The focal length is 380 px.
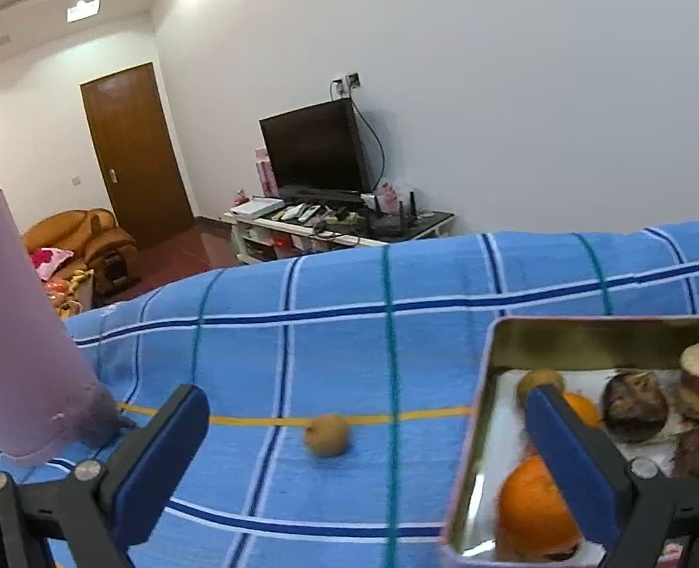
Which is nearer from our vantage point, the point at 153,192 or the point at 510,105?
the point at 510,105

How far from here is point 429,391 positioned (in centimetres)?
23.7

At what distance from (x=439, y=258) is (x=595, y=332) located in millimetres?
127

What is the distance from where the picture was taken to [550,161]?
112.0 cm

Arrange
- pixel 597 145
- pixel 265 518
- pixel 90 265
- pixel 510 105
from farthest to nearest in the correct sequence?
pixel 90 265, pixel 510 105, pixel 597 145, pixel 265 518

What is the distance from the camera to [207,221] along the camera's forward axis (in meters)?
4.055

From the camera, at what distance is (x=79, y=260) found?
2761 millimetres

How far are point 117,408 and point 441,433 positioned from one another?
24.7 cm

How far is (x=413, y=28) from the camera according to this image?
125.4 centimetres

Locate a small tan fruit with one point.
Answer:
[539, 380]

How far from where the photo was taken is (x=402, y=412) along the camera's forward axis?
0.229 metres

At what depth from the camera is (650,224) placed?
920 mm

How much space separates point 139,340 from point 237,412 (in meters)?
0.137

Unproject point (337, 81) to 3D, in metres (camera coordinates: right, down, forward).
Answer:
(-0.065, -0.967, 1.648)

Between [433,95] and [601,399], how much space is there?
144.1cm

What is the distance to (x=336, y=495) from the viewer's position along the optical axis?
184mm

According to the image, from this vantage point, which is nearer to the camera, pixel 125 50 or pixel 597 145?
pixel 597 145

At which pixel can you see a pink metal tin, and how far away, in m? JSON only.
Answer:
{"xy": [620, 330], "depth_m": 0.185}

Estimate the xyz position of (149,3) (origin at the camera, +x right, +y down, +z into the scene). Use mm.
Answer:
(-2307, -3137, 2984)
